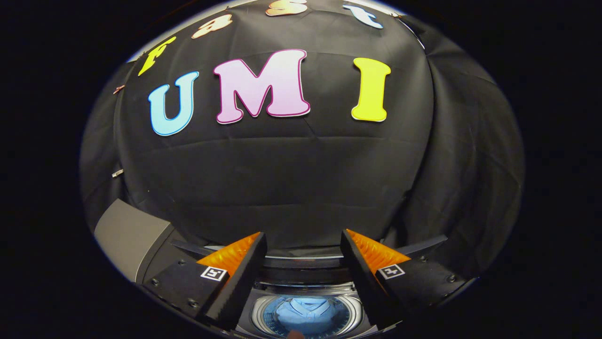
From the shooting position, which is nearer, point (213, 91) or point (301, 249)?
point (213, 91)

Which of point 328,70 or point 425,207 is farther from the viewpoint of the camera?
point 425,207

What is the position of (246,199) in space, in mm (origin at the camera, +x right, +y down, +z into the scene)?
(-252, 121, 640)

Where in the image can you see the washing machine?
(301, 276)

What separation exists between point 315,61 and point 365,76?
0.648 feet

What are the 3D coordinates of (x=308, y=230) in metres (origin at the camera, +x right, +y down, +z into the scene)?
(0.022, 0.312, 0.732)

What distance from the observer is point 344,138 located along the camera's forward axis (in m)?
0.541

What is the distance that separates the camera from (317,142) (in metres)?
0.546

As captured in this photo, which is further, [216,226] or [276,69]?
[216,226]

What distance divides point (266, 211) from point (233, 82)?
636 mm

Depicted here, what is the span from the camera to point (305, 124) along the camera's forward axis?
515 mm

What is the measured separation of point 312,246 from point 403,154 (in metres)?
0.726

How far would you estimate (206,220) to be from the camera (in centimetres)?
69.6

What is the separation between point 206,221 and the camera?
0.697m

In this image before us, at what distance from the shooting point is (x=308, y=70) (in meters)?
0.421

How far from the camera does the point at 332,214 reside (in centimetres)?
69.1

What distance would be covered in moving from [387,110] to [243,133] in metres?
0.565

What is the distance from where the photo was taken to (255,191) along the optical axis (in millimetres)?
624

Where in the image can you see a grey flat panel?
(131, 235)
